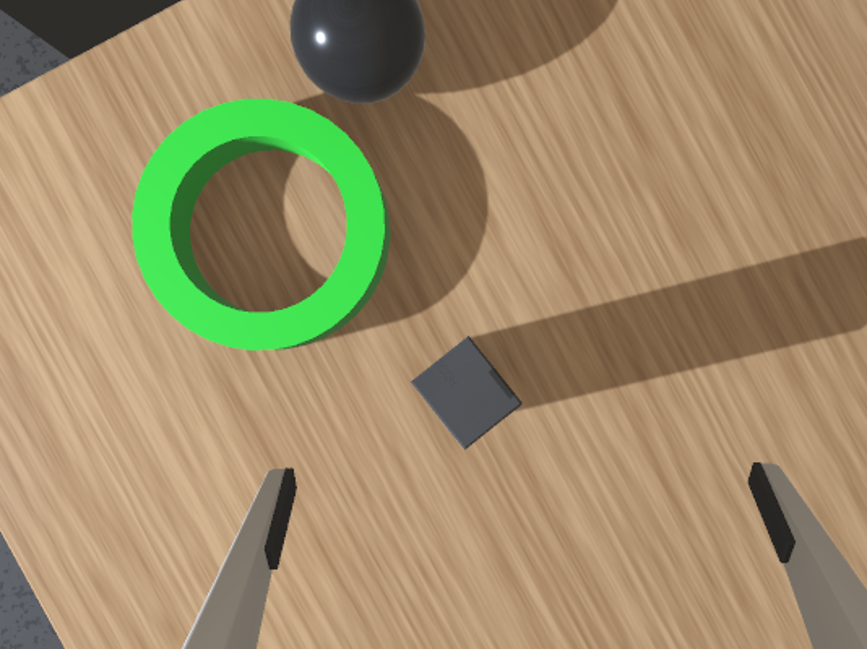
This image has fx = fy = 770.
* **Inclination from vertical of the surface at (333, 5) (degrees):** 78°
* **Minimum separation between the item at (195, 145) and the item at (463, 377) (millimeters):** 41 mm
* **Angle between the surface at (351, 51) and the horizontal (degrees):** 36°
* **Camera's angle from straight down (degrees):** 3°
